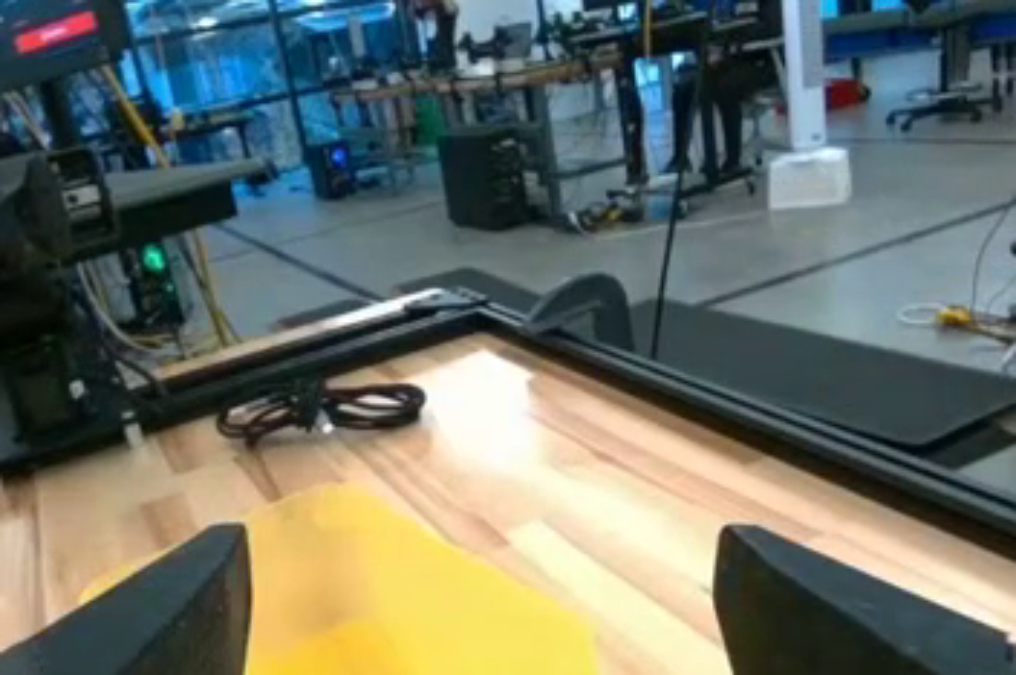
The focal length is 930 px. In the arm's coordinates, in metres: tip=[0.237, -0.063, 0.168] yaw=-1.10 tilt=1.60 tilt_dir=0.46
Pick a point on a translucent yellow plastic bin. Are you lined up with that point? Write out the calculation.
Translucent yellow plastic bin: pixel (399, 638)
Spot straight below the gripper: below the image
Gap right in the image ~ -0.047 m
Gap up in the image ~ 0.262 m
Image right, in the arm's axes = (cos(yaw), sin(yaw)) = (cos(-1.10), sin(-1.10)) = (0.454, -0.891)
Image up, in the arm's axes = (-sin(yaw), cos(yaw)) = (0.891, 0.454)
Move = gap right * image right + gap up * image up = -0.047 * (0.454, -0.891) + 0.262 * (0.891, 0.454) = (0.212, 0.161) m
New position = tip + move = (0.237, -0.063) + (0.212, 0.161) = (0.449, 0.098) m
Distance to move = sqrt(0.212**2 + 0.161**2) = 0.266 m
Lined up (within 0.02 m)? 0.266 >= 0.02, so no
